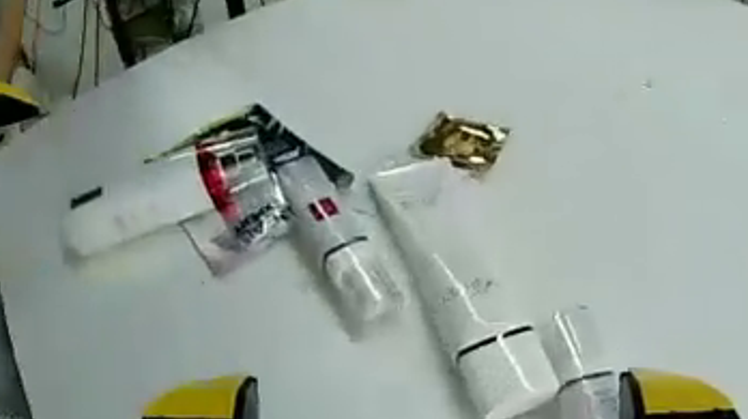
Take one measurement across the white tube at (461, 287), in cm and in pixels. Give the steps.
Physical span ~ 4.2 cm
Endpoints: (424, 305), (494, 273)
Span in pixels = sqrt((494 - 424)**2 + (305 - 273)**2) = 77 px
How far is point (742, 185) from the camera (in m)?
0.34
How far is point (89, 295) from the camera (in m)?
0.24
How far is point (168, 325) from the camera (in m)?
0.23
